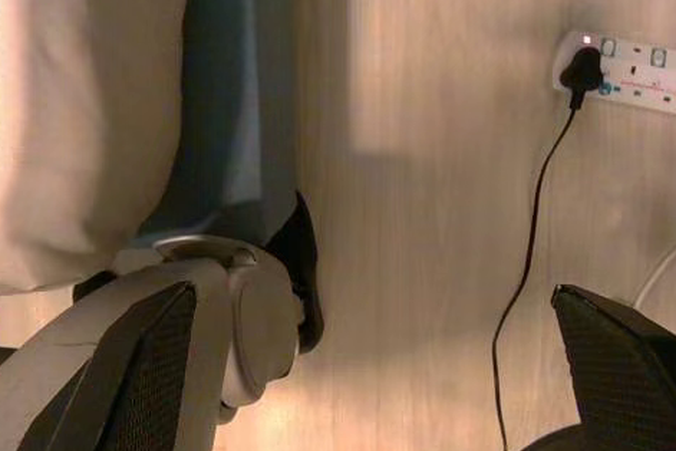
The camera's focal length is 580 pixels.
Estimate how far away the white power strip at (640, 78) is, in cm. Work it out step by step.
True size ≈ 6.0 cm
Edge pixels: (634, 107), (648, 44)
Apparent size = √((648 - 634)² + (107 - 44)²) = 65 px
Depth = focal length × true size / apparent size = 580 × 6.0 / 65 = 53.5 cm
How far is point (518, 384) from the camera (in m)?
0.60
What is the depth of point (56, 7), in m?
0.19
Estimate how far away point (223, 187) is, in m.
0.34
